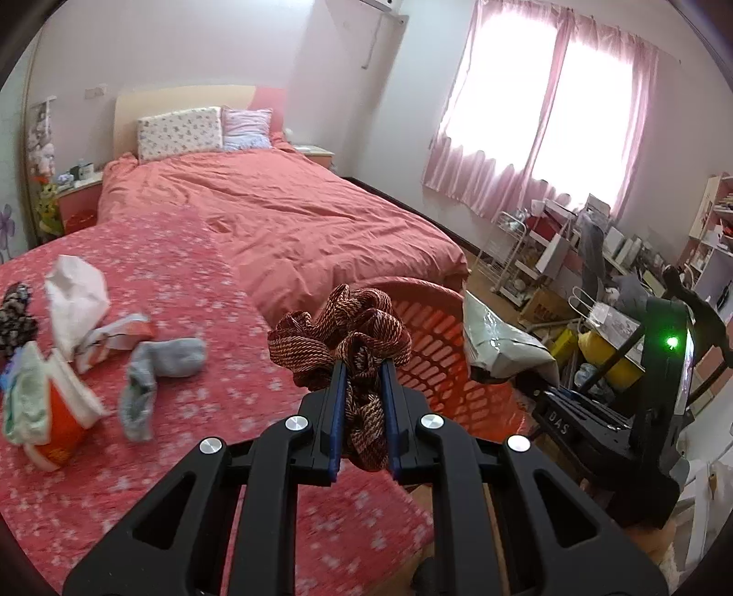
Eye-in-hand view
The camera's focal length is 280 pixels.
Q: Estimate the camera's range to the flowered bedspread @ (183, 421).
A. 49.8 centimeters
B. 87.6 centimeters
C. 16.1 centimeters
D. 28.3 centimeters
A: C.
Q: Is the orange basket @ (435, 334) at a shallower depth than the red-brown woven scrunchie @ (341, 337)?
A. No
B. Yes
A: A.
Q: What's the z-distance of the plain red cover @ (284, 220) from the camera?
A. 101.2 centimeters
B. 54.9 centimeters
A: A.
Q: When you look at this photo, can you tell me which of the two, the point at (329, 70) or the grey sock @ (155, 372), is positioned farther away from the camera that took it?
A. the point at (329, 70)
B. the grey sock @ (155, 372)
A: A.
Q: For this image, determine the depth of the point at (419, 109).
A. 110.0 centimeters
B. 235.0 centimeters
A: B.
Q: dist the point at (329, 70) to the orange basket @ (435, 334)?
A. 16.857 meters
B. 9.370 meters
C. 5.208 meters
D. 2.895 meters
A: D.
